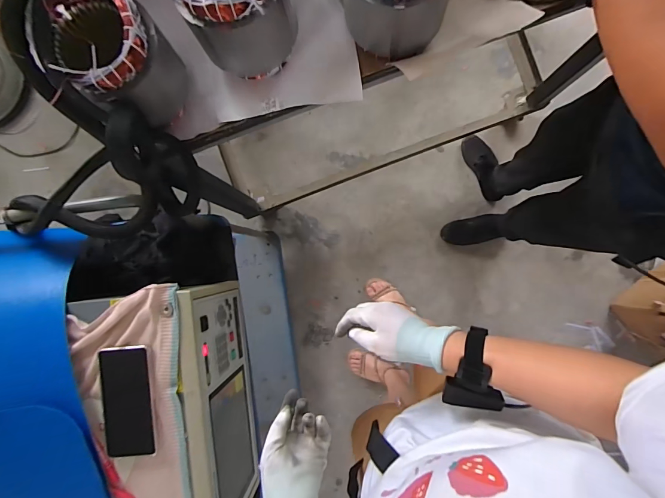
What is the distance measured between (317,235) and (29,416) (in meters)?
0.94

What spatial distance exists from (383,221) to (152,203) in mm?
932

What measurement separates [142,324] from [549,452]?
507mm

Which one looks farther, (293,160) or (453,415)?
(293,160)

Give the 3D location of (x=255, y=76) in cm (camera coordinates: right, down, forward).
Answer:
(-12.5, -28.2, 58.8)

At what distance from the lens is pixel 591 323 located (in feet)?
4.34

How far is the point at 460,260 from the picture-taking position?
1332 millimetres

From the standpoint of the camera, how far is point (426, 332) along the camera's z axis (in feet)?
1.37

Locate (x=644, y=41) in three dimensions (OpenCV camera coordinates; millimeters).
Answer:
(245, -162, 271)

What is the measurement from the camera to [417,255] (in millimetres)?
1356

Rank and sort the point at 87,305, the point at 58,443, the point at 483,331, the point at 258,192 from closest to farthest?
the point at 483,331, the point at 87,305, the point at 58,443, the point at 258,192

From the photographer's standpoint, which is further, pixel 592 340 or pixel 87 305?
pixel 592 340

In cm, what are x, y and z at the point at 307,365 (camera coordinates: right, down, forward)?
(-9.5, 45.7, 134.3)

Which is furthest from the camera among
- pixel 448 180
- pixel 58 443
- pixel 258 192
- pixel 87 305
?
pixel 448 180

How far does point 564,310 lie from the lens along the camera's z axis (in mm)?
1314

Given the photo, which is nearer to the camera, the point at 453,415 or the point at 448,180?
the point at 453,415

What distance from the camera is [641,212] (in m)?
0.49

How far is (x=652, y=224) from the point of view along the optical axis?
19.04 inches

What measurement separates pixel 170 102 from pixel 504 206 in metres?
1.16

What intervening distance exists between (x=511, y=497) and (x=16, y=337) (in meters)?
0.74

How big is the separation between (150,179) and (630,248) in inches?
29.52

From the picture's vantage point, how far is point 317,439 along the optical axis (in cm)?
47.1

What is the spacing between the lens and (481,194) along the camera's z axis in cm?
134.0
